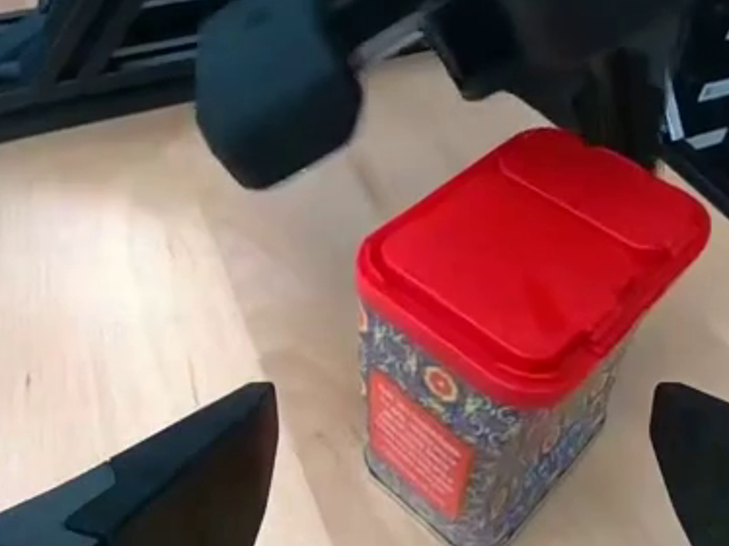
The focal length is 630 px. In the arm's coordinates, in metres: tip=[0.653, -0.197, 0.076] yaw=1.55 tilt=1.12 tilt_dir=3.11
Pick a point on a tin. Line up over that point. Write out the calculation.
Tin: pixel (462, 418)
Spot straight below the gripper: (463, 420)
Gap right in the image ≈ 0.000 m
Gap up in the image ≈ 0.002 m
Image right, in the arm's axes = (cos(yaw), sin(yaw)) = (cos(1.55), sin(1.55)) = (0.021, 1.000)
Image up, in the arm's axes = (-sin(yaw), cos(yaw)) = (-1.000, 0.021)
Move = gap right × image right + gap up × image up = 0.000 × (0.021, 1.000) + 0.002 × (-1.000, 0.021) = (-0.002, 0.000) m
New position = tip + move = (0.653, -0.197) + (-0.002, 0.000) = (0.651, -0.197) m
Distance to move = √((-0.002)² + 0.000²) = 0.002 m
Lined up already (within 0.02 m)? 0.002 < 0.02, so yes
